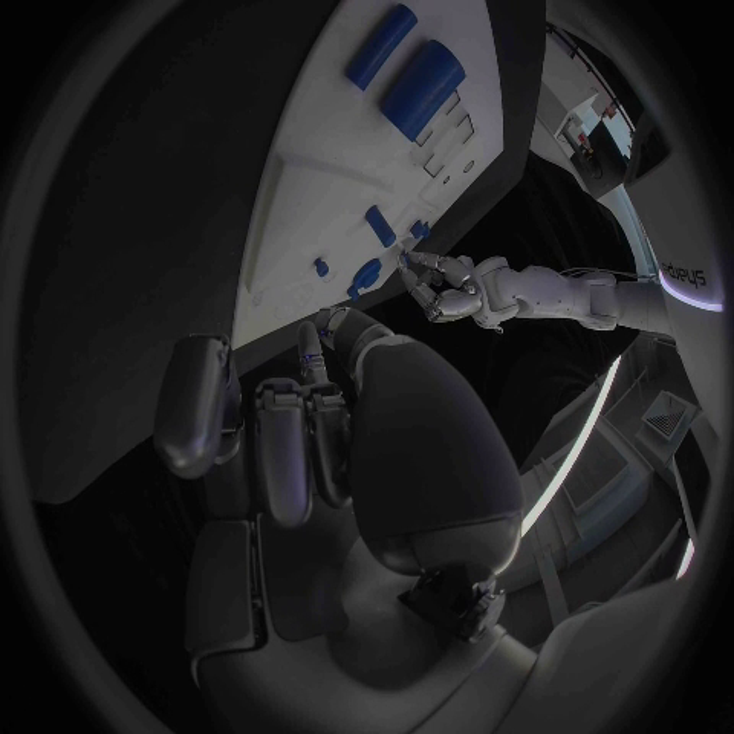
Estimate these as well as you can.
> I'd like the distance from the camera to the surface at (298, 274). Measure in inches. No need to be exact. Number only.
8
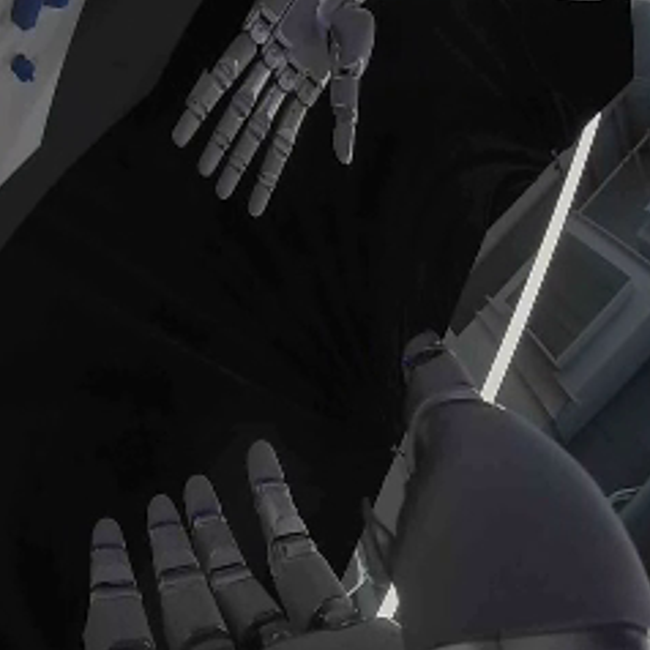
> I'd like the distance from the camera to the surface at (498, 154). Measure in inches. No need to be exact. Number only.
46
